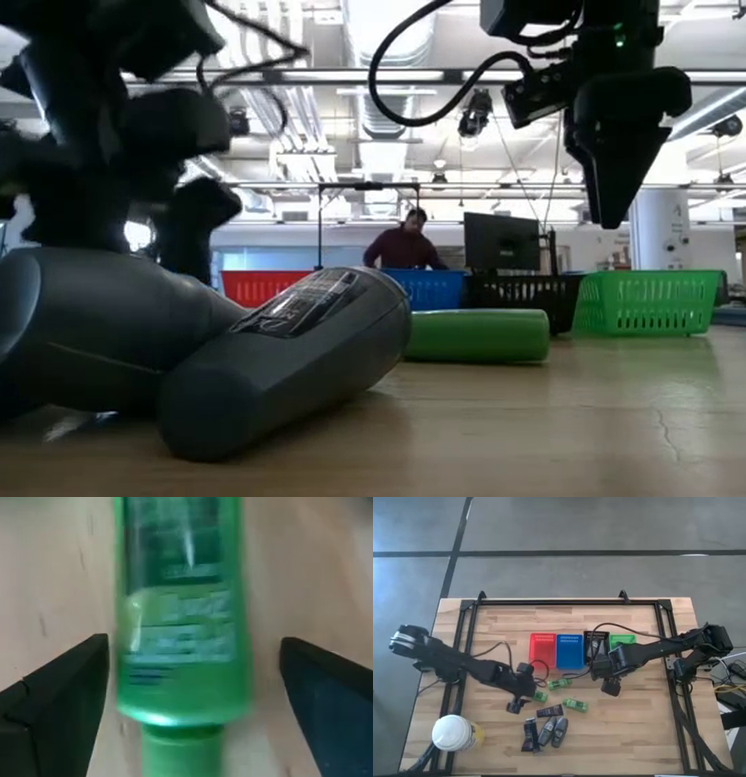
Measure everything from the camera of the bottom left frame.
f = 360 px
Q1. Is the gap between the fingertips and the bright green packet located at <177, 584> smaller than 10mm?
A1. No

